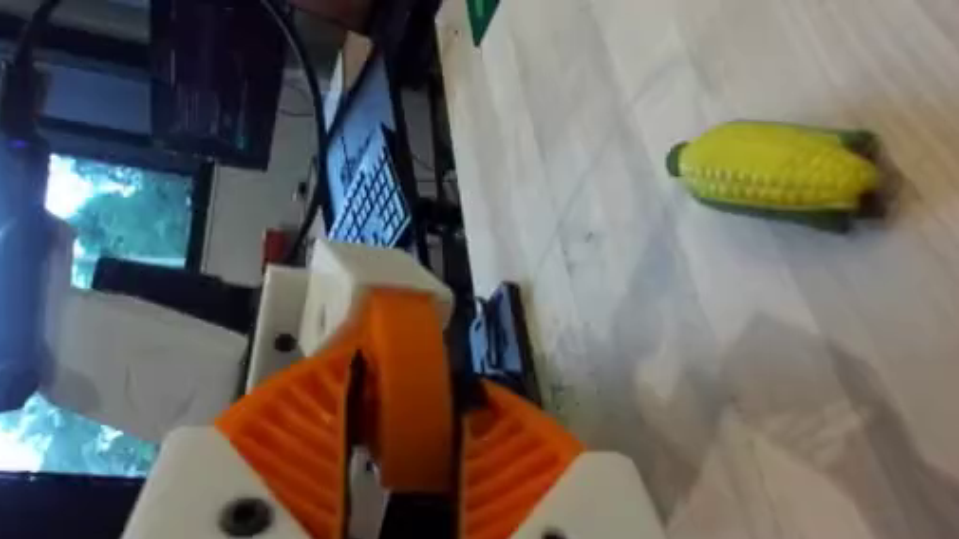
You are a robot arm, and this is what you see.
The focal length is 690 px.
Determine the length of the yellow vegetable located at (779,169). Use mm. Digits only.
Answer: 87
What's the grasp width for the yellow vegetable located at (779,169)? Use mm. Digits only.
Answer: 34
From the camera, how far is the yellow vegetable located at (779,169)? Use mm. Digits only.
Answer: 243
